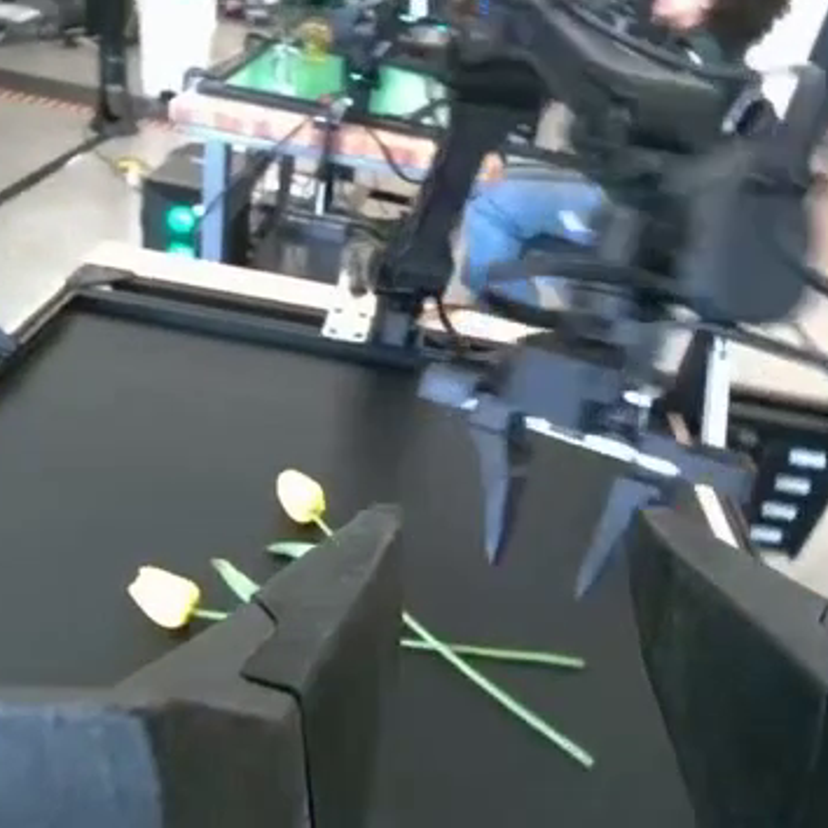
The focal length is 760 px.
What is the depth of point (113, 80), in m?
4.011
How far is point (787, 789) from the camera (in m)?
0.066
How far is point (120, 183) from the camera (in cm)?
346.7
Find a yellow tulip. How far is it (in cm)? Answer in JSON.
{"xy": [162, 592], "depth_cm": 51.2}
